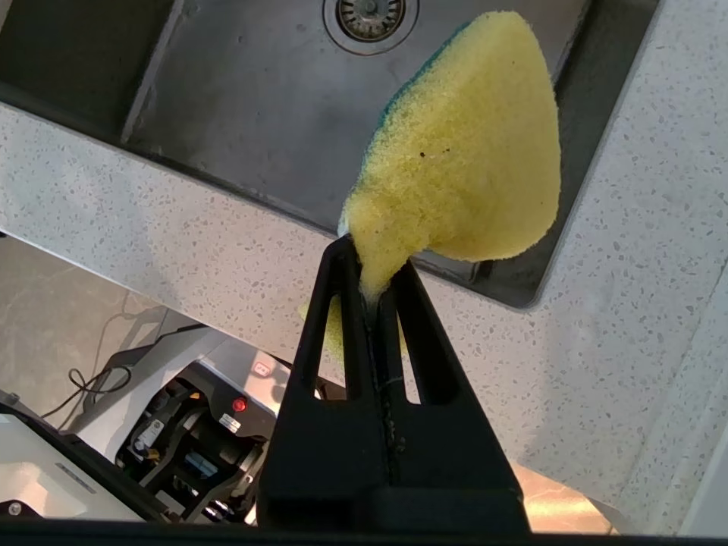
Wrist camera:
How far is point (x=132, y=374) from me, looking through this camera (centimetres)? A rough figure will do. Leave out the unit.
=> 105
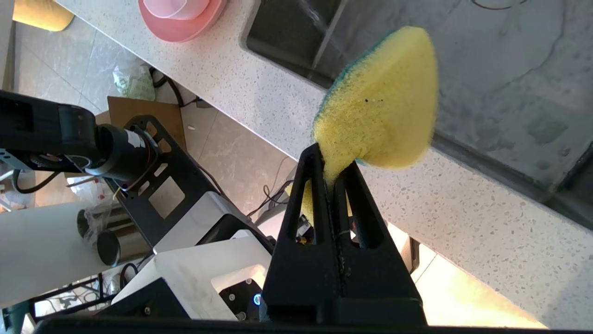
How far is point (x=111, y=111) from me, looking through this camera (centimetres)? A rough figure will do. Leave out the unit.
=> 139
